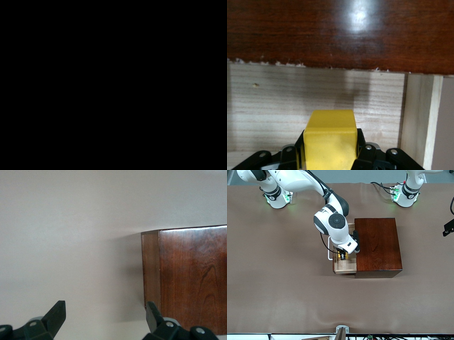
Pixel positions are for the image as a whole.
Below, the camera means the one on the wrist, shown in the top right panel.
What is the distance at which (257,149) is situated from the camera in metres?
0.19

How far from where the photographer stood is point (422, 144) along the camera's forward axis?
0.472ft

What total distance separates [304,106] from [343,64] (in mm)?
112

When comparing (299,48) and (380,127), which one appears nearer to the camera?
(299,48)

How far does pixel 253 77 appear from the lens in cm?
17.9

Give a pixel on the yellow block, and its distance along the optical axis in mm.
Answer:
[329, 140], 125 mm

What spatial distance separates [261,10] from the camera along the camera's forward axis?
0.09 m

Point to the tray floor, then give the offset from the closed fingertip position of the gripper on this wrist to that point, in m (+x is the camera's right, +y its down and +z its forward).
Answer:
(315, 92), offset (-0.023, -0.051, 0.019)

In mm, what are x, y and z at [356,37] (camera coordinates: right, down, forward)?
(10, -33, 93)

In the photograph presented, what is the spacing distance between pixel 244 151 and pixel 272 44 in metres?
0.17

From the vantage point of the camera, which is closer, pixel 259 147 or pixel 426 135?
pixel 426 135

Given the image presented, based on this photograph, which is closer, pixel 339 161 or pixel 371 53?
pixel 371 53

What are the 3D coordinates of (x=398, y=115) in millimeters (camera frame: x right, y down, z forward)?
(79, 41, 187)

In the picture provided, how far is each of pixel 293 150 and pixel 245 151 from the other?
12.3 cm

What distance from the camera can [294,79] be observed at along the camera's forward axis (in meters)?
0.18

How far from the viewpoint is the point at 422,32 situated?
0.10 m

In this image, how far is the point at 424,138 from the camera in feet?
0.47

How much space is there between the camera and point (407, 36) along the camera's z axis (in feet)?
0.31

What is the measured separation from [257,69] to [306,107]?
8.1cm
